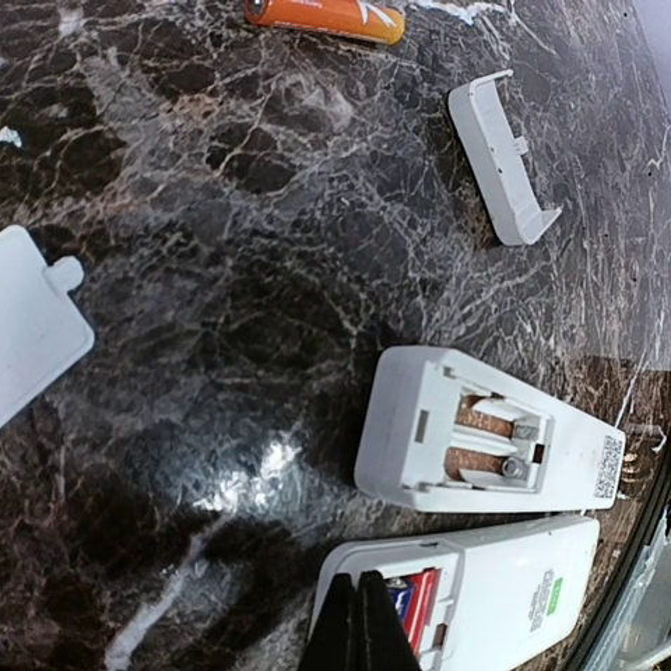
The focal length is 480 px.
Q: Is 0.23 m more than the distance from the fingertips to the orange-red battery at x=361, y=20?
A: Yes
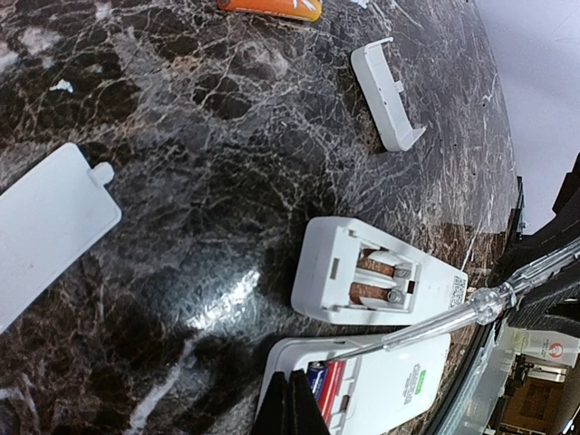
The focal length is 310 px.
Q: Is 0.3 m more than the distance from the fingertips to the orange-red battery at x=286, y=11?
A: Yes
